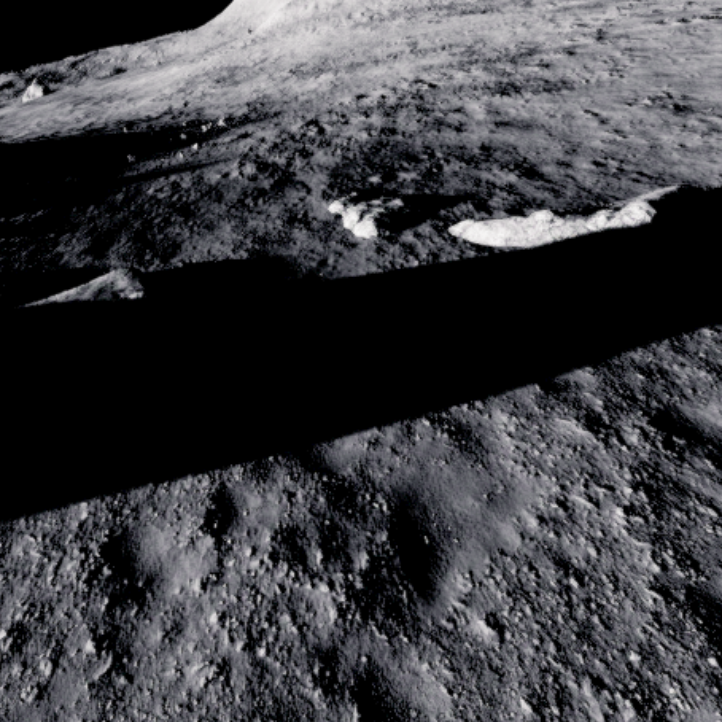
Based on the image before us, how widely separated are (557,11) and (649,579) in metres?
39.9

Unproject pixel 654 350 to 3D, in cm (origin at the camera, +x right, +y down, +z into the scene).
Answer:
(364, -12, 671)

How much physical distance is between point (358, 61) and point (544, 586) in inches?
1625

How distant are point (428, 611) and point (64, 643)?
122 inches

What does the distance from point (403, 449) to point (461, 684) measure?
238 cm

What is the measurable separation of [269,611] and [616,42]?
94.6 feet

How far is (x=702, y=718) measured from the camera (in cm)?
351

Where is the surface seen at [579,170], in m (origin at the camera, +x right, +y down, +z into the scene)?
(5.14, -4.53, 12.69)

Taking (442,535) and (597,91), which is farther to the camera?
(597,91)

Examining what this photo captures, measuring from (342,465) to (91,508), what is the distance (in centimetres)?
277

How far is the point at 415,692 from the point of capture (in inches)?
146

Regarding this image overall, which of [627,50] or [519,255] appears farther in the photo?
[627,50]

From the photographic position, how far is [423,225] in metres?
10.9

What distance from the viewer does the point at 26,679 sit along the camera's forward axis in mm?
3889

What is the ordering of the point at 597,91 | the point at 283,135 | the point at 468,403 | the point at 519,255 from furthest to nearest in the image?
the point at 283,135, the point at 597,91, the point at 519,255, the point at 468,403

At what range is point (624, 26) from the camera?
87.9ft

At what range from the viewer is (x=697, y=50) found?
20412mm

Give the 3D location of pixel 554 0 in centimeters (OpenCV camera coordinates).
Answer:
(1357, -2568, 3805)

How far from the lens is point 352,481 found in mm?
5345

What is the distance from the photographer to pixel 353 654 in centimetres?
394

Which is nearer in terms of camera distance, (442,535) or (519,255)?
(442,535)

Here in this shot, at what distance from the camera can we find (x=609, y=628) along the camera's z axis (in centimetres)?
400

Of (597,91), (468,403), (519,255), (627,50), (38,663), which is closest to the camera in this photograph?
(38,663)
